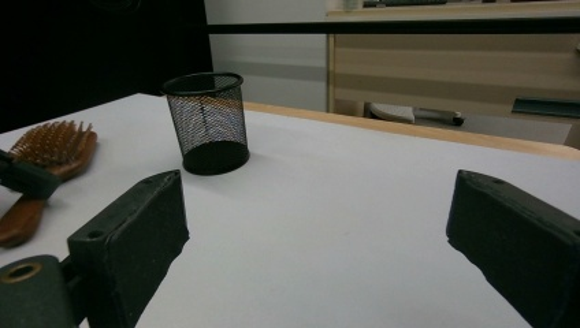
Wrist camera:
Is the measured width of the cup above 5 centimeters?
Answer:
Yes
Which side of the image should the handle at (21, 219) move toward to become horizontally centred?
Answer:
Right
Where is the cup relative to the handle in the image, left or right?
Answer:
Right
